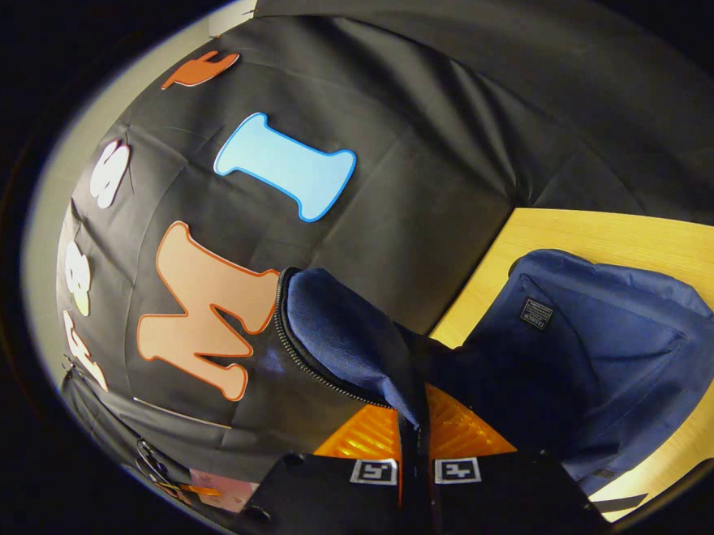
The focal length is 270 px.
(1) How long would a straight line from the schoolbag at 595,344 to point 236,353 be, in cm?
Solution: 57.0 cm.
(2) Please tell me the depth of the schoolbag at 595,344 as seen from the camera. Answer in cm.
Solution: 14.5 cm.
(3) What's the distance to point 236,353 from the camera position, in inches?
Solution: 18.1 in.
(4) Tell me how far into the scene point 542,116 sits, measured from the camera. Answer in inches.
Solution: 14.6 in.
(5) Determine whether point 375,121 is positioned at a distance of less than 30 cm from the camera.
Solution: Nope.
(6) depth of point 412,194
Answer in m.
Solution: 0.462 m.
